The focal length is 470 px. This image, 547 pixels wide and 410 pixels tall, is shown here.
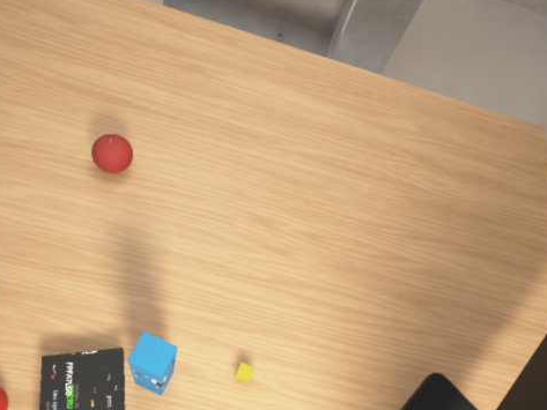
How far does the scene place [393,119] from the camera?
1081 mm

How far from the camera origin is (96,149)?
0.82 m

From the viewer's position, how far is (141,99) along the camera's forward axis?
958 millimetres

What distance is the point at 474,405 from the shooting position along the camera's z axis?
80.1cm

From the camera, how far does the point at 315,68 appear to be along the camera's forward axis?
110.2 cm

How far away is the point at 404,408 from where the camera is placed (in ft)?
2.51

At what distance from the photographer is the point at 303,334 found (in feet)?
2.62
